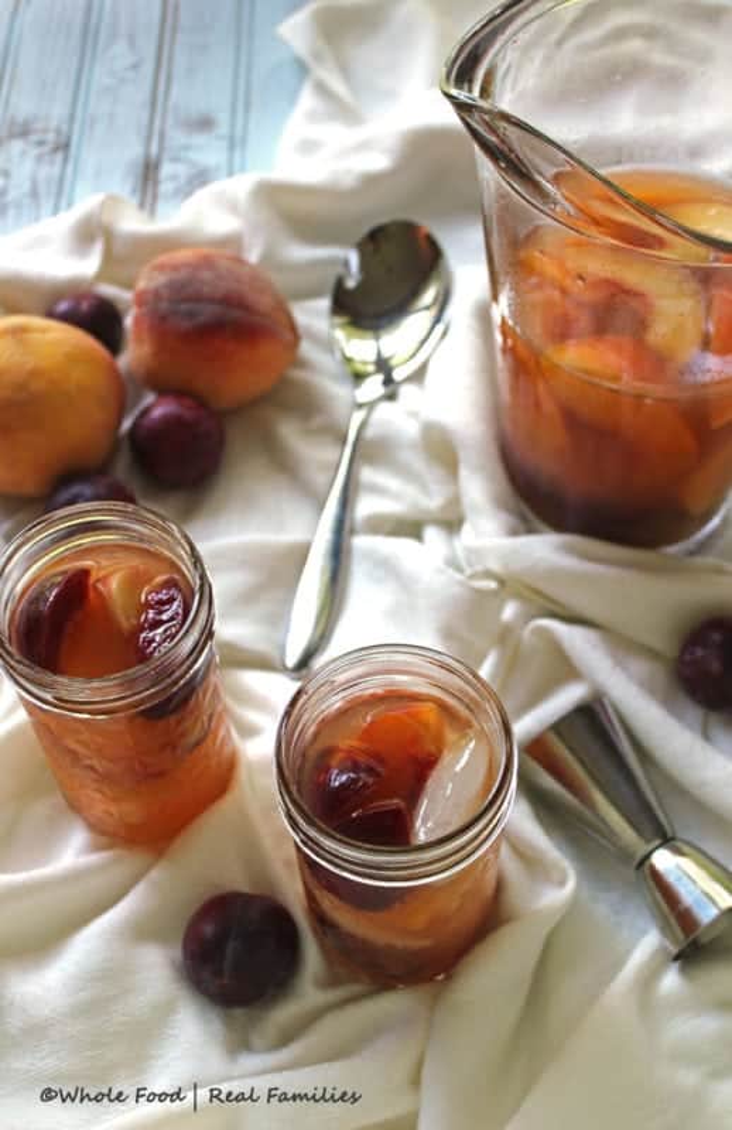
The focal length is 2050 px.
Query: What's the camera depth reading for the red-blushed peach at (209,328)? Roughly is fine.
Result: 0.78 m
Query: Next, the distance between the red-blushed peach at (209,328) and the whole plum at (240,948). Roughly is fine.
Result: 0.25 m
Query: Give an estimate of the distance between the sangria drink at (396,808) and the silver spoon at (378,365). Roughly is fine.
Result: 0.25 m
